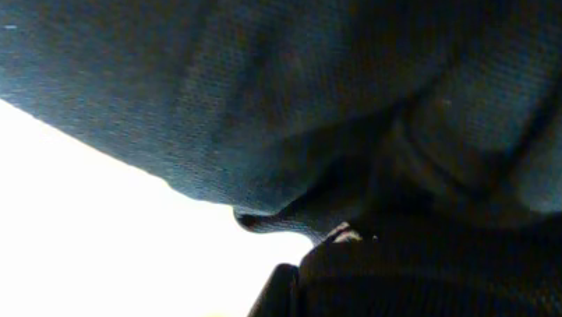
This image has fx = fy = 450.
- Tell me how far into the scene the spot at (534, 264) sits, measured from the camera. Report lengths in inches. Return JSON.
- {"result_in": 2.8}
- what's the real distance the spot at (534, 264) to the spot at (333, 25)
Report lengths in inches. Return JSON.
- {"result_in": 2.0}
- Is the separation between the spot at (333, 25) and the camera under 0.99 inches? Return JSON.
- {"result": false}
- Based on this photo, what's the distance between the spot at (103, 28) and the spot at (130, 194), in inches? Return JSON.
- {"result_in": 3.6}
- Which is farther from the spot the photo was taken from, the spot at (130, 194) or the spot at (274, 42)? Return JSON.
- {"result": "spot at (130, 194)"}
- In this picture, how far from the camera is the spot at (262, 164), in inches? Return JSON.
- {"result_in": 3.3}
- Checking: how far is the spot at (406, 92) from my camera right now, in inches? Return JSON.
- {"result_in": 2.6}
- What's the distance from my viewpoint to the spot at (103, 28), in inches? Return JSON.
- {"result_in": 2.6}
